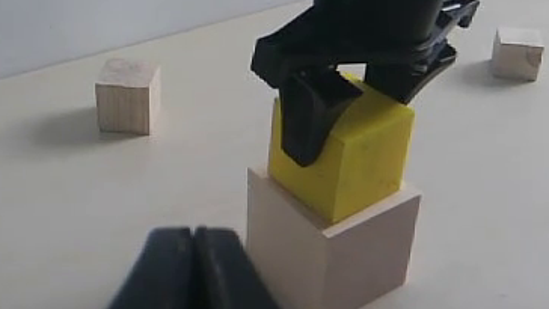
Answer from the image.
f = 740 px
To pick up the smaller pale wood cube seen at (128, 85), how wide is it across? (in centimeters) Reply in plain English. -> A grasp on the smaller pale wood cube seen at (128, 85) requires a jaw opening of about 5.6 centimeters.
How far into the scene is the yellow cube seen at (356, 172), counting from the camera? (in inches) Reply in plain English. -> The yellow cube seen at (356, 172) sits 17.1 inches from the camera.
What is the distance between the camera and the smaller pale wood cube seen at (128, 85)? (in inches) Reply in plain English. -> The depth of the smaller pale wood cube seen at (128, 85) is 25.6 inches.
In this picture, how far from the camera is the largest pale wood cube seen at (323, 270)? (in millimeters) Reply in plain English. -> The depth of the largest pale wood cube seen at (323, 270) is 452 millimeters.
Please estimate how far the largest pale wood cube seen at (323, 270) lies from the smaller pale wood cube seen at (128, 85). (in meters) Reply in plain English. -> A straight line from the largest pale wood cube seen at (323, 270) to the smaller pale wood cube seen at (128, 85) would be 0.264 meters long.
